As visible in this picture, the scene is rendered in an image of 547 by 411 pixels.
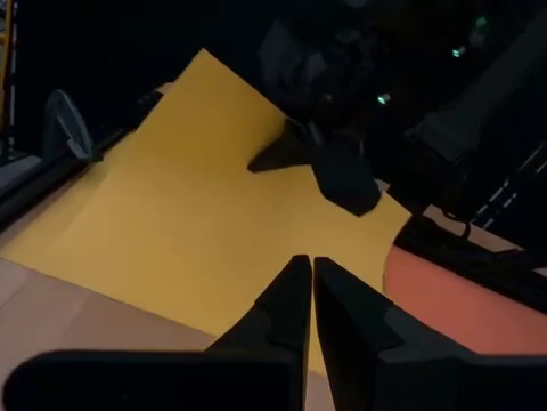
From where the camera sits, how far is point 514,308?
49.5 cm

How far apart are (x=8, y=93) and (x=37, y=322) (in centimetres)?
126.8

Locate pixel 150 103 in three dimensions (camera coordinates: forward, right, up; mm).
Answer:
(483, -160, 133)

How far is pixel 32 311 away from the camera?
0.244 meters

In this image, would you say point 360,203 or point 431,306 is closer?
point 360,203

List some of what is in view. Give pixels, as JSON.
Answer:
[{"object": "yellow sheet", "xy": [171, 206]}]

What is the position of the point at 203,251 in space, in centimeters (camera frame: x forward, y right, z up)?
(34.9, -6.6, -4.4)

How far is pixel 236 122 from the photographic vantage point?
1.074ft

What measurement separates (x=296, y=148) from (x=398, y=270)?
234mm

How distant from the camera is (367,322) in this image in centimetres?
6.6

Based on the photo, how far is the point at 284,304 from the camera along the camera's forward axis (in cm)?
7.2

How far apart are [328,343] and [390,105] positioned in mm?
240

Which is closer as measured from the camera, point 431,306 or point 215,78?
point 215,78

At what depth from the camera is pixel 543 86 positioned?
114.0 cm

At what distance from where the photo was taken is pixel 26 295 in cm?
25.0

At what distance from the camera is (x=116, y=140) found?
418 millimetres

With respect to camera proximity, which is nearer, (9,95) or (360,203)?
(360,203)

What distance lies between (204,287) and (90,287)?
89 mm
